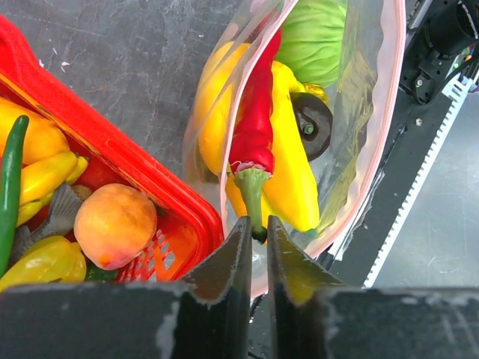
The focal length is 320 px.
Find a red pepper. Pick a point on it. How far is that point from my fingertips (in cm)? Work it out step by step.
Where the fingertips would meet: pixel (259, 220), depth ≈ 14.9 cm
Red pepper: pixel (252, 158), depth ≈ 16.4 cm
Ahead = object depth - fingertip depth = 16.4 - 14.9 = 1.5 cm
Right of the fingertips ≈ -0.3 cm
Down from the fingertips ≈ -2.9 cm
Distance = √(ahead² + right² + down²) = √(1.5² + (-0.3)² + (-2.9)²) = 3.3 cm
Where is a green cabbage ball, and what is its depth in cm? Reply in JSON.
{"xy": [310, 51], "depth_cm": 25.4}
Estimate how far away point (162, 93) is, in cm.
38.6
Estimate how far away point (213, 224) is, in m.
0.153
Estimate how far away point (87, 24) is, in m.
0.371
